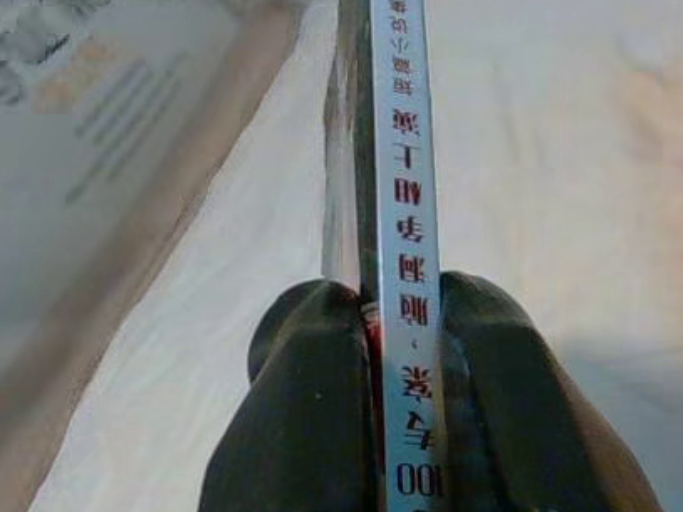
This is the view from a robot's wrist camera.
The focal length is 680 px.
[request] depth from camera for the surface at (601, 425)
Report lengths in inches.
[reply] 2.6 inches
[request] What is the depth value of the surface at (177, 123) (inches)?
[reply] 37.9 inches
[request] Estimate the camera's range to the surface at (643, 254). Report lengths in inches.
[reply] 14.2 inches
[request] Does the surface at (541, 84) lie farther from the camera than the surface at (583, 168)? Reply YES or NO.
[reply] YES
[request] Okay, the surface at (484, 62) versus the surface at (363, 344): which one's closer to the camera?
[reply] the surface at (363, 344)
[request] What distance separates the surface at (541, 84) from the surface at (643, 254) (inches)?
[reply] 9.6 inches
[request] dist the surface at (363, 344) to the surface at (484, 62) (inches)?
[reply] 25.0 inches
